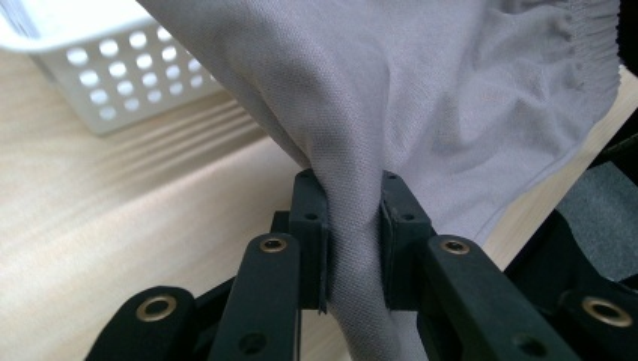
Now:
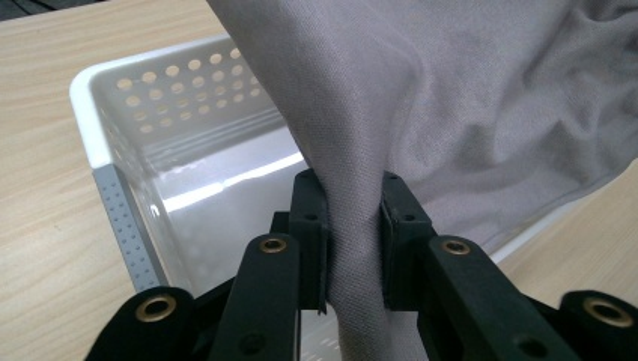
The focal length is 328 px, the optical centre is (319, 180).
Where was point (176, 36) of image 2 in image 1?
out of view
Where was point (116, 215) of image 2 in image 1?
out of view
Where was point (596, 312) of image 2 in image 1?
on the gripper
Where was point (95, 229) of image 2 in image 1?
out of view
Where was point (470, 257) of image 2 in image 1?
on the gripper
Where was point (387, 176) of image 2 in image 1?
on the gripper
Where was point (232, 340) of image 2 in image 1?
on the gripper
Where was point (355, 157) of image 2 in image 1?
moved
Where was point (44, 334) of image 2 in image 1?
out of view
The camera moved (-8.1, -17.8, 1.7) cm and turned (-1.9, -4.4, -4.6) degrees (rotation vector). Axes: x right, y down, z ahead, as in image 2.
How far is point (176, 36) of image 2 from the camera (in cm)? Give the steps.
Match in image 1: out of view, so can't triangulate
Depth by eye ≈ 31.5 cm
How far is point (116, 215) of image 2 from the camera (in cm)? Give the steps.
Match in image 1: out of view, so can't triangulate
Depth by eye ≈ 15.7 cm
